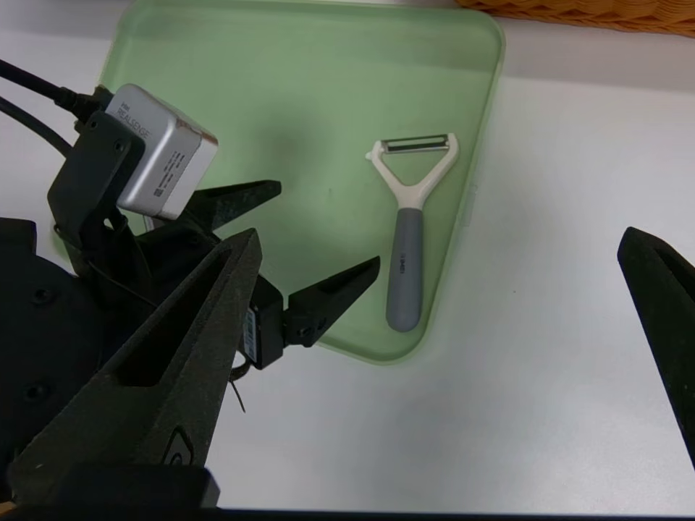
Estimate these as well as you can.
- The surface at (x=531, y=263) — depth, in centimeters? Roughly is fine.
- 30 centimeters.
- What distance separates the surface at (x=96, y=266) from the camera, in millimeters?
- 204 millimeters.
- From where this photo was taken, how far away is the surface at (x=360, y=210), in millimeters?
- 358 millimeters.
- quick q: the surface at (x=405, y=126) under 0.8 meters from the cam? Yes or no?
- Yes.
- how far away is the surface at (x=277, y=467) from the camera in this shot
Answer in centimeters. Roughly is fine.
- 35 centimeters.
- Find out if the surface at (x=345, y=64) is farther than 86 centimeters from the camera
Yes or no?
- No.
